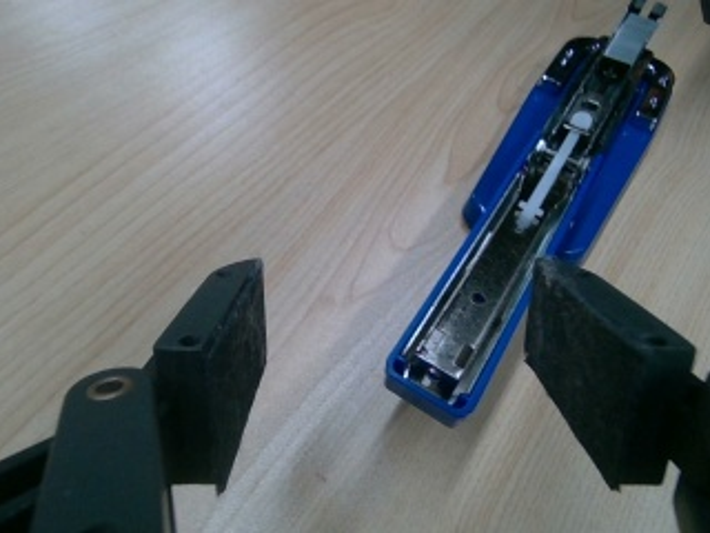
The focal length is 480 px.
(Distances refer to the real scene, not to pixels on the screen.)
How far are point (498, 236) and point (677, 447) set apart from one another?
89 mm

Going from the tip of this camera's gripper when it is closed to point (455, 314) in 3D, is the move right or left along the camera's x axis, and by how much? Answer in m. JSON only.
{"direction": "right", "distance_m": 0.021}

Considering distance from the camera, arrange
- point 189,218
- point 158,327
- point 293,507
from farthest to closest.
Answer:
point 189,218
point 158,327
point 293,507

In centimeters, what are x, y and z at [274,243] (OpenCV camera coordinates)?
(-3.2, -0.9, 19.1)

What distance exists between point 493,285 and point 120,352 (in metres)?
0.126

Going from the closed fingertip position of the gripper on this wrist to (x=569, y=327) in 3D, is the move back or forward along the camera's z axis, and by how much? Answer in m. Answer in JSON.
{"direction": "back", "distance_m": 0.027}

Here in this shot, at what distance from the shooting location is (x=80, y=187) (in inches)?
8.05

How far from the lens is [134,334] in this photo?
16.8 centimetres

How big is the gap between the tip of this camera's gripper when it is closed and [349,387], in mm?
57

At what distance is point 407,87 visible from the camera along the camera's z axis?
0.244 metres

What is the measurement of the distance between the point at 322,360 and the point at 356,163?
0.094 meters

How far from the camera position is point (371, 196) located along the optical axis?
0.670 feet

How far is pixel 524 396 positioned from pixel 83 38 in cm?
28.6

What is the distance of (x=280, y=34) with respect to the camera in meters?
0.268

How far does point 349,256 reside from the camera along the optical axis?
0.616ft

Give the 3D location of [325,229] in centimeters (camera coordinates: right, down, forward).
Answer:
(-1.2, -1.5, 19.4)

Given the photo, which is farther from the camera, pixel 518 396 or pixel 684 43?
pixel 684 43

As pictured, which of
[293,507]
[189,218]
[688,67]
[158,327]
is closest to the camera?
[293,507]

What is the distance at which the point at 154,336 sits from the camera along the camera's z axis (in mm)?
168

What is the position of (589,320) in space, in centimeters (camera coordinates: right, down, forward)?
(3.9, 0.9, 8.1)

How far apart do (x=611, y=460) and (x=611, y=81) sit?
181 millimetres

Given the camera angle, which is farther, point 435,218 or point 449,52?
point 449,52

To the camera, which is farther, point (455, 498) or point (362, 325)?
point (362, 325)

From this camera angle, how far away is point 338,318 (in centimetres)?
17.3

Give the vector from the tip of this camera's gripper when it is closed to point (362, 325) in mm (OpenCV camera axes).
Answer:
(-5, 13, 58)

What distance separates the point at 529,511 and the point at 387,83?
7.81 inches

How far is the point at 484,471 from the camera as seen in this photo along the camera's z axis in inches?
5.75
